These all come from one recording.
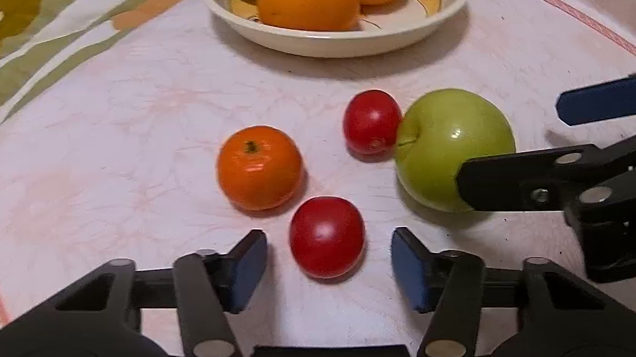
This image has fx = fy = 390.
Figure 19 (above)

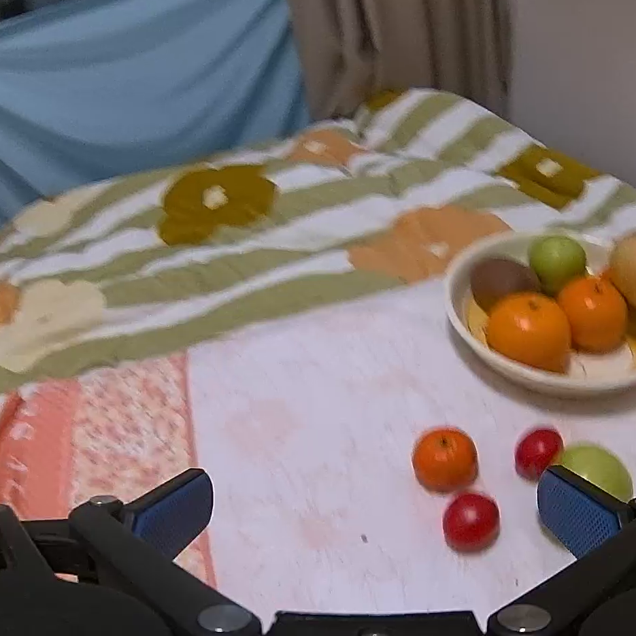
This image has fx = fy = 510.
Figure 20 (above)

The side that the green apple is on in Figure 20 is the right.
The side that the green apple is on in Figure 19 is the right.
